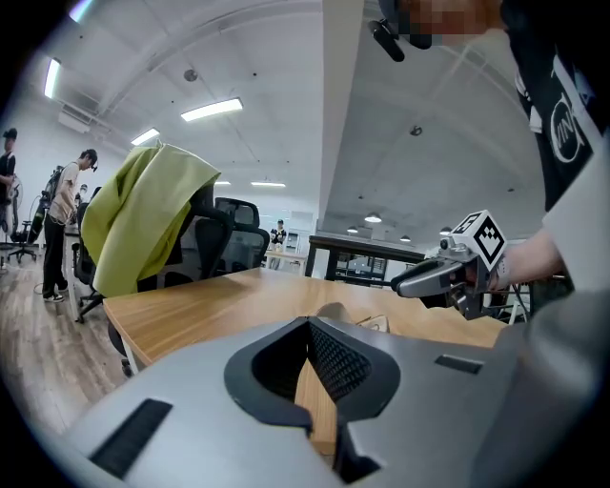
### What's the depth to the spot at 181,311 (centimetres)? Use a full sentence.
Measured from the camera, the spot at 181,311 is 23 centimetres away.

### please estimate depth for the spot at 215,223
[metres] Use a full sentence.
From the lens, the spot at 215,223 is about 0.51 metres away.

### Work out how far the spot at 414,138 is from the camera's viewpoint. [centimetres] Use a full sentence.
Relative to the camera, the spot at 414,138 sits at a depth of 196 centimetres.

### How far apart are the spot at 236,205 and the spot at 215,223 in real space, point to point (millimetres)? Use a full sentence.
As the crow flies, the spot at 236,205 to the spot at 215,223 is 374 millimetres.

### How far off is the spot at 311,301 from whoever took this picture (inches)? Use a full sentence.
In this image, the depth of the spot at 311,301 is roughly 18 inches.

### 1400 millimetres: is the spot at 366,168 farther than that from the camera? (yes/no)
yes

